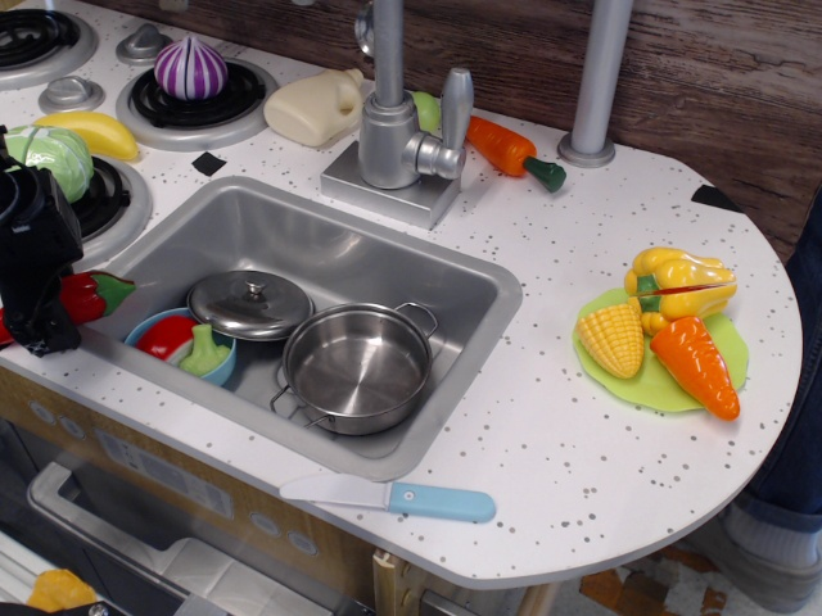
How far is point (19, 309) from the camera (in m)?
0.41
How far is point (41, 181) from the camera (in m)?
0.40
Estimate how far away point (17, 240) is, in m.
0.41
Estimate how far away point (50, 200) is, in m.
0.40
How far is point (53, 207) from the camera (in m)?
0.40
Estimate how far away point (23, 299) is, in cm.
41.1
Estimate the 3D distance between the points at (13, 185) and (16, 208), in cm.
1.4
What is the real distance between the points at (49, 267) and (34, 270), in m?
0.008
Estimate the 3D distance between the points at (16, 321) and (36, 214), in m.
0.06
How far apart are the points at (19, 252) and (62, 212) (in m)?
0.03
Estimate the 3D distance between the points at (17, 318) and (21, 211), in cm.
5.7
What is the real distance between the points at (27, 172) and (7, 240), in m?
0.04
